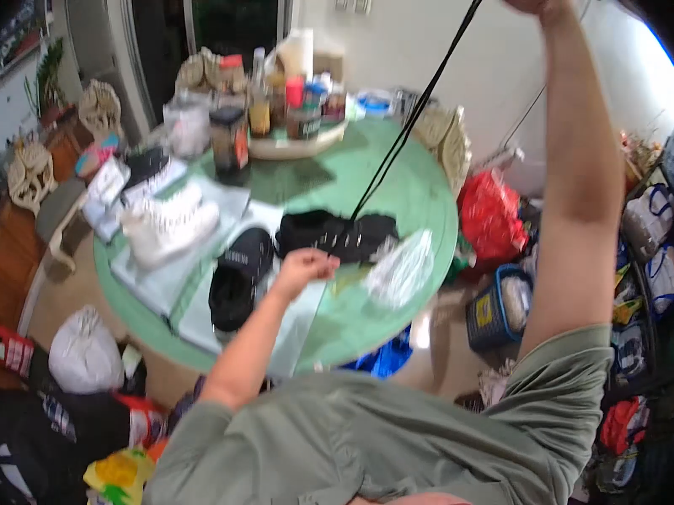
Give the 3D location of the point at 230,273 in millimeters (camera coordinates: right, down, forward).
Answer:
(-197, 39, 450)

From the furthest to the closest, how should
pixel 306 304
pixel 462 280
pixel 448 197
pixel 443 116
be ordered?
1. pixel 462 280
2. pixel 443 116
3. pixel 448 197
4. pixel 306 304

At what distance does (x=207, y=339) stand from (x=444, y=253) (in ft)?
2.165

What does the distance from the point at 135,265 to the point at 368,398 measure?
658 mm

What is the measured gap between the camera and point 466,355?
4.176ft

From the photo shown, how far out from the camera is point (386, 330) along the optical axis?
57.0 centimetres

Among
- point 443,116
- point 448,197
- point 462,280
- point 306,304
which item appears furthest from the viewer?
point 462,280

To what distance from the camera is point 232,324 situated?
45.5 centimetres

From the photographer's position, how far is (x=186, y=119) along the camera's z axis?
0.677m

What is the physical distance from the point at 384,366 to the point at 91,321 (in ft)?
4.669

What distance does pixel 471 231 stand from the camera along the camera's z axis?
1363mm

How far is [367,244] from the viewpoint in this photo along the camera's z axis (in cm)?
62.2

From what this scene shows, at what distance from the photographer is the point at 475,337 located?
1269 mm

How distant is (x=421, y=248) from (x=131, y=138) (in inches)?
85.87

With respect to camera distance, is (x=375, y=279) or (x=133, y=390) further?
(x=133, y=390)

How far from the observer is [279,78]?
0.756 meters

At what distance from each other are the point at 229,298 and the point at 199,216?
0.279m

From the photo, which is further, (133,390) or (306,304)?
(133,390)

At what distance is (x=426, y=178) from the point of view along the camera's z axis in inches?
34.96

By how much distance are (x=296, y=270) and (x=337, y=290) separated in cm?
20.3

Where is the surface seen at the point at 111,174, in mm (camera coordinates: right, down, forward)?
(-673, -243, 531)

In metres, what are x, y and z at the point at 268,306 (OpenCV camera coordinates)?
(-0.112, 0.089, 0.409)
